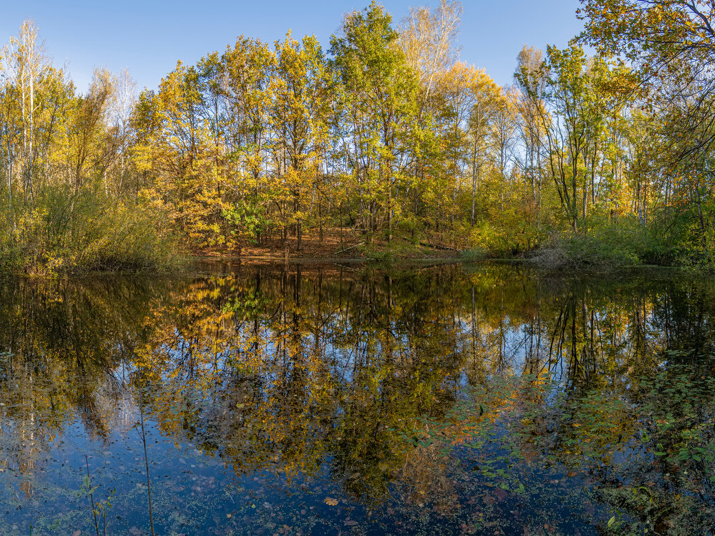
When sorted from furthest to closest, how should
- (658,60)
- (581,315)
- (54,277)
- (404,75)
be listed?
(404,75) > (54,277) > (581,315) > (658,60)

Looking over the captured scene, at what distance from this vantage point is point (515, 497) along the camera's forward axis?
353 centimetres

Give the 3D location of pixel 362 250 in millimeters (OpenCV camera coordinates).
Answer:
(341, -1267, 31402)

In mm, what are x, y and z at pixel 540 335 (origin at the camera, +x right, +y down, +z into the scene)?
(3869, 1433, 9365)

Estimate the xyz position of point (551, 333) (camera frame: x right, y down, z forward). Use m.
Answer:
(4.17, 1.42, 9.57)

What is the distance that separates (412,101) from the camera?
28190mm

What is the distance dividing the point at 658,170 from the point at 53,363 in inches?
456

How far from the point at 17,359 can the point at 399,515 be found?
22.3 ft

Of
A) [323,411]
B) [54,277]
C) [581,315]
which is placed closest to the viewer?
[323,411]

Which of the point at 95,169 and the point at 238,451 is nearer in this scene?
the point at 238,451

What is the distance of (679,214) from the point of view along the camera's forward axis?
21738 millimetres

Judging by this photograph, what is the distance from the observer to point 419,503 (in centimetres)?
344

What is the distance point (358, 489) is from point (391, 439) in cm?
94

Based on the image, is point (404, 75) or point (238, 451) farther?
point (404, 75)

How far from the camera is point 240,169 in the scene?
2836 cm

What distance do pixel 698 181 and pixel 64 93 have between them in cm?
2732

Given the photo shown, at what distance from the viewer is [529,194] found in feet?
120

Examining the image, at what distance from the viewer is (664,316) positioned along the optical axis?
440 inches

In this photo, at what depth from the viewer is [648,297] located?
14518 mm

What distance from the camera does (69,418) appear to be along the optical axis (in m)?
4.83

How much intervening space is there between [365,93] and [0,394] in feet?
90.3

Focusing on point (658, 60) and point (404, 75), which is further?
point (404, 75)

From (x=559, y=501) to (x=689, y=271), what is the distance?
76.8 ft
